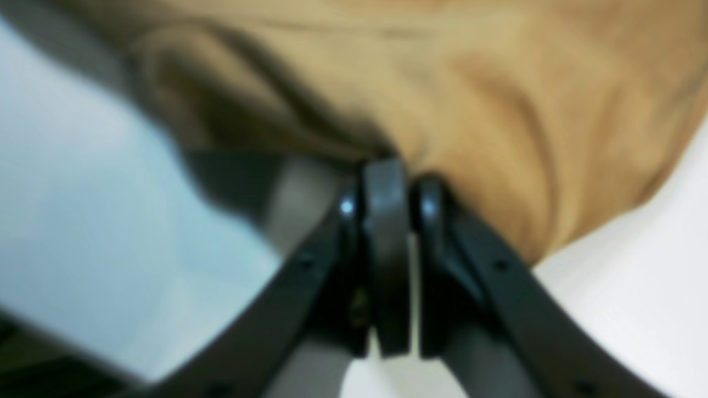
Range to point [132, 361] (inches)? Approx. 6.8 in
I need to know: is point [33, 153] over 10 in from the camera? No
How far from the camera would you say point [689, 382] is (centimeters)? Approx. 17.5 cm
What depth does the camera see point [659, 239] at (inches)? Approx. 7.2 in
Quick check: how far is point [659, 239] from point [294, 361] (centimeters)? Approx. 18.2 cm
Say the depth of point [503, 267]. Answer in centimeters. Approx. 8.1 cm
